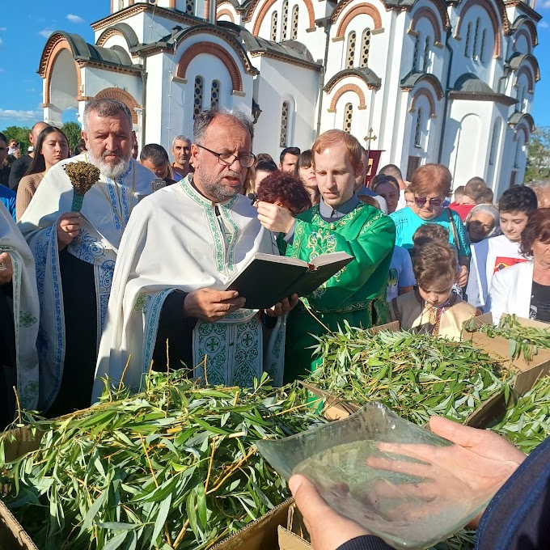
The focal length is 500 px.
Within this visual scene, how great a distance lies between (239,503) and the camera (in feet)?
4.50

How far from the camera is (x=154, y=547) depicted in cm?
126

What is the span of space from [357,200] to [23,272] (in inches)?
83.2

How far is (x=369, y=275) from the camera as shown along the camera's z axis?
3.10m

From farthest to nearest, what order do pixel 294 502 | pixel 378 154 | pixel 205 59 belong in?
1. pixel 205 59
2. pixel 378 154
3. pixel 294 502

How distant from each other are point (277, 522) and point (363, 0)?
26.1 metres

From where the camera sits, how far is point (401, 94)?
23.4 m

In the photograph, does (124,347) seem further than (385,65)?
No

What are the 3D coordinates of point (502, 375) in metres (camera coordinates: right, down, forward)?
(1.13, 0.50, 2.47)

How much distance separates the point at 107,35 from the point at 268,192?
19889 mm

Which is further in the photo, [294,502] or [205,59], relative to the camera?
[205,59]

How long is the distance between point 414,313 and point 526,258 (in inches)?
46.1

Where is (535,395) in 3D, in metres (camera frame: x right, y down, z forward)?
(1.19, 0.55, 2.27)

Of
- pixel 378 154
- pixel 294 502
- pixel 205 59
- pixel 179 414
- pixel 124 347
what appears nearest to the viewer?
pixel 294 502

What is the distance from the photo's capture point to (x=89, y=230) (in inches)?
134

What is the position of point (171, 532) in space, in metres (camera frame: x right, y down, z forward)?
(-0.27, 0.66, 1.29)

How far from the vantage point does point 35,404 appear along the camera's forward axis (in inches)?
122

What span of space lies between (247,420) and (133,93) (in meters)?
18.8

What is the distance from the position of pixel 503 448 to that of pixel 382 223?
2.01m

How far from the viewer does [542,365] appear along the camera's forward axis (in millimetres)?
2471

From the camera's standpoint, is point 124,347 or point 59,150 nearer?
point 124,347

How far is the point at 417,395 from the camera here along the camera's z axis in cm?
213

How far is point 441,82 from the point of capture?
2595 centimetres
